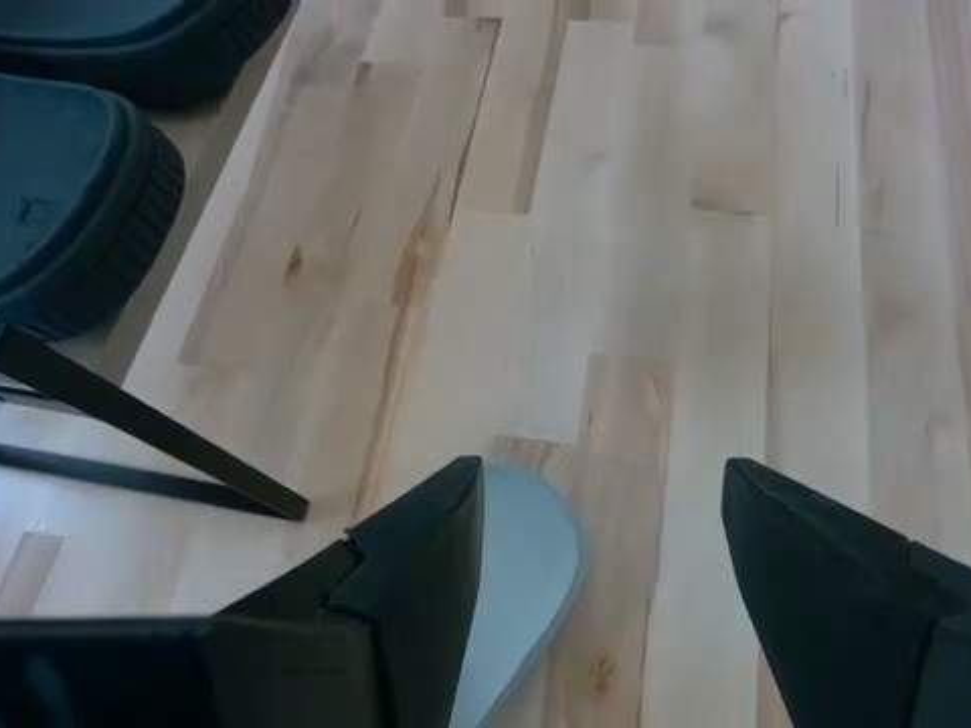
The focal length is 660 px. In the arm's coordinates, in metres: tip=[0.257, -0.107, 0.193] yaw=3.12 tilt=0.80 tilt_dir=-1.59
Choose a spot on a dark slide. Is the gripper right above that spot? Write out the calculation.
Dark slide: at (39, 180)
Spot straight below the gripper: (575, 610)
Offset right in the image: about -0.133 m
Offset up in the image: about 0.080 m
Image right, in the arm's axes = (cos(yaw), sin(yaw)) = (cos(3.12), sin(3.12)) = (-1.000, 0.022)
Image up, in the arm's axes = (-sin(yaw), cos(yaw)) = (-0.022, -1.000)
Move = offset right * image right + offset up * image up = -0.133 * (-1.000, 0.022) + 0.080 * (-0.022, -1.000) = (0.131, -0.083) m
Target = tip + move = (0.257, -0.107) + (0.131, -0.083) = (0.388, -0.190) m
Distance to move = sqrt(0.131^2 + (-0.083)^2) = 0.155 m
Lined up (within 0.02 m)? 0.155 >= 0.02, so no
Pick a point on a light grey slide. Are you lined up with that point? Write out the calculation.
Light grey slide: at (533, 542)
Spot straight below the gripper: (575, 610)
Offset right in the image: about -0.018 m
Offset up in the image: about 0.024 m
Image right, in the arm's axes = (cos(yaw), sin(yaw)) = (cos(3.12), sin(3.12)) = (-1.000, 0.022)
Image up, in the arm's axes = (-sin(yaw), cos(yaw)) = (-0.022, -1.000)
Move = offset right * image right + offset up * image up = -0.018 * (-1.000, 0.022) + 0.024 * (-0.022, -1.000) = (0.017, -0.024) m
Target = tip + move = (0.257, -0.107) + (0.017, -0.024) = (0.274, -0.131) m
Distance to move = sqrt(0.017^2 + (-0.024)^2) = 0.029 m
Lined up (within 0.02 m)? 0.029 >= 0.02, so no
